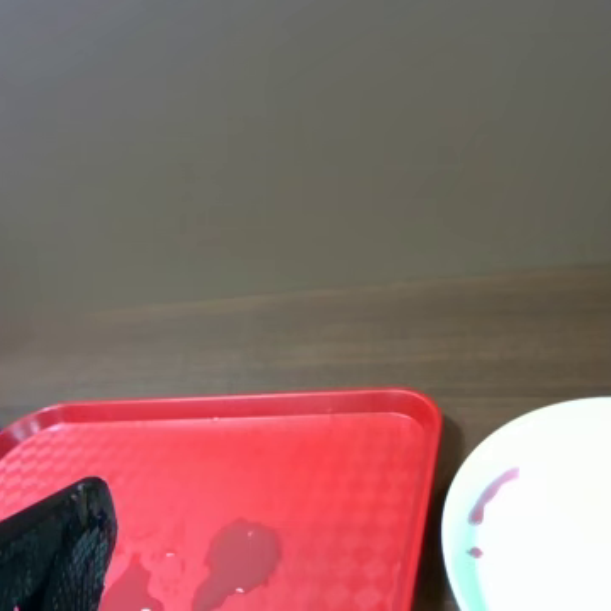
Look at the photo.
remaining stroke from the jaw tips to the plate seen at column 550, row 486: 17.4 cm
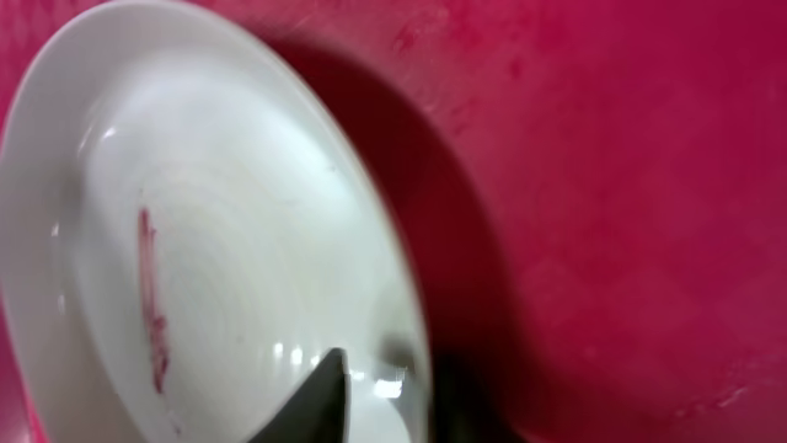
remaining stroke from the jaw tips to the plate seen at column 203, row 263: 4.0 cm
